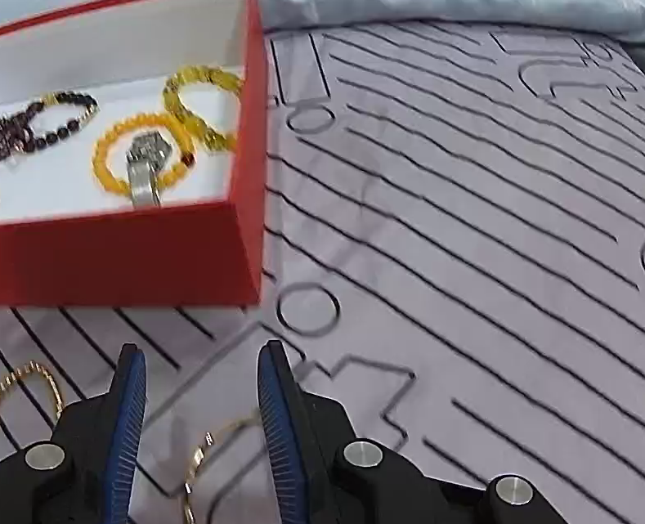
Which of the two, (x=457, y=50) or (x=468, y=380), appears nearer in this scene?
(x=468, y=380)

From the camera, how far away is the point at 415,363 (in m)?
0.192

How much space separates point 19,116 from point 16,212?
68mm

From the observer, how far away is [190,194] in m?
0.246

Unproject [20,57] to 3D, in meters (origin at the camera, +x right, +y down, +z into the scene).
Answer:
(-0.201, -0.142, 0.280)

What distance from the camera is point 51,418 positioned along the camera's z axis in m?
0.180

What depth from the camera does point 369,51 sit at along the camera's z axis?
30.8cm

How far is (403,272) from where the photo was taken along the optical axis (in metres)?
0.215

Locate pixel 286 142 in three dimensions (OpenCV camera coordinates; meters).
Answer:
(-0.018, -0.063, 0.263)

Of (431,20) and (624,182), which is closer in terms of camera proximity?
(624,182)

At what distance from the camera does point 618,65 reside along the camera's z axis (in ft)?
1.010

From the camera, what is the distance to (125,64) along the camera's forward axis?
297 millimetres

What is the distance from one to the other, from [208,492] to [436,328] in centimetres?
10.7

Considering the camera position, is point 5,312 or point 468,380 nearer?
point 468,380

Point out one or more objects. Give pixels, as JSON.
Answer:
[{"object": "gold bangle", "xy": [230, 504]}]

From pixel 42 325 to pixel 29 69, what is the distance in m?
0.200

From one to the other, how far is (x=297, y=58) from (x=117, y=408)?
27.1 cm

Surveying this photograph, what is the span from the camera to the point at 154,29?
0.918 feet
